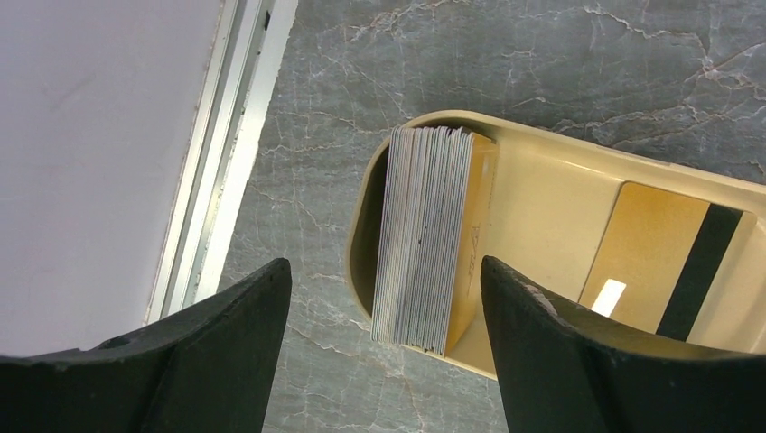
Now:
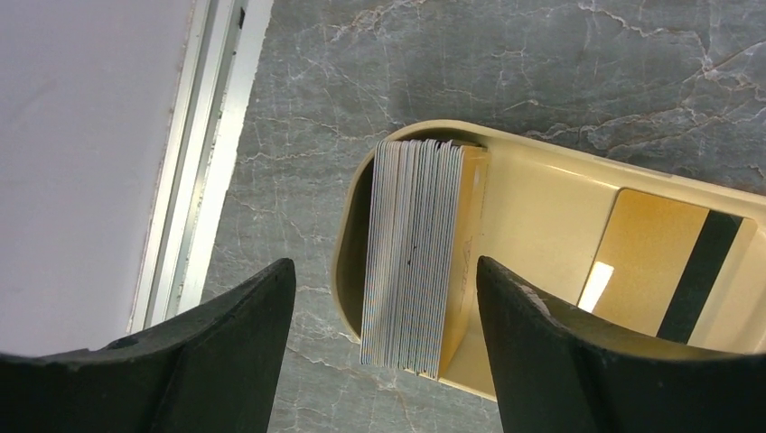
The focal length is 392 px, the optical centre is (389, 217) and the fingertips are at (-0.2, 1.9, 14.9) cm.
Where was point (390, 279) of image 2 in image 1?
[401, 265]
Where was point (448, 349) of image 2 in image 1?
[454, 333]
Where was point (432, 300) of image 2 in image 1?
[440, 282]
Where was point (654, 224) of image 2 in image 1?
[656, 216]
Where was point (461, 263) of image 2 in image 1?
[468, 248]
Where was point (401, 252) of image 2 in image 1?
[412, 238]
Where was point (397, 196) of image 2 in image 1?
[410, 180]
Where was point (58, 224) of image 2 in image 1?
[87, 210]
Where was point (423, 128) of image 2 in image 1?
[435, 118]
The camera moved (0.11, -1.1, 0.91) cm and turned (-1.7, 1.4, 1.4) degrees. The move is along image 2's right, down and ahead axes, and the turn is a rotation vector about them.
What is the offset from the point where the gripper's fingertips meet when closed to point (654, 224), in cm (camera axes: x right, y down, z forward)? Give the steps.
Same point in image 1: (656, 216)
Lens distortion: small
Without the rotation = (656, 216) rotated by (1.7, -1.4, -1.4) degrees = (642, 198)
Shift in y = 198 - 224 = -26 px
Pixels from centre = 198 - 217 = -19 px
Depth = (focal length * move down - pixels from centre * move ahead) / shift = (392 * (-1.1) - (-19) * 0.91) / (-26) = (-431.2 - (-17.29)) / (-26) = -413.91 / (-26) = 15.9 cm
Right of the camera: about 10.9 cm
Down from the camera: about 0.3 cm
From the fingertips = (right, down, depth) - fingertips = (10.9, 0.3, 15.9) - (-0.2, 1.9, 14.9) = (11.1, -1.6, 1.0) cm
Between the fingers? no
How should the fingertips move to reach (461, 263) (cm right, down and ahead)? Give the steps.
Same point in image 1: (468, 248)
Lens distortion: small
Without the rotation = (468, 248) rotated by (1.7, -1.4, -1.4) degrees = (459, 234)
Shift in y = 234 - 263 = -29 px
Pixels from centre = 234 - 217 = 17 px
Depth = (focal length * move down - pixels from centre * move ahead) / shift = (392 * (-1.1) - 17 * 0.91) / (-29) = (-431.2 - 15.47) / (-29) = -446.67 / (-29) = 15.4 cm
Right of the camera = (x - centre x) * depth / focal length = (461 - 389) * 15.4 / 392 = 2.8 cm
Down from the camera = (y - centre y) * depth / focal length = (263 - 217) * 15.4 / 392 = 1.8 cm
From the fingertips = (right, down, depth) - fingertips = (2.8, 1.8, 15.4) - (-0.2, 1.9, 14.9) = (3.0, -0.1, 0.5) cm
Between the fingers? maybe
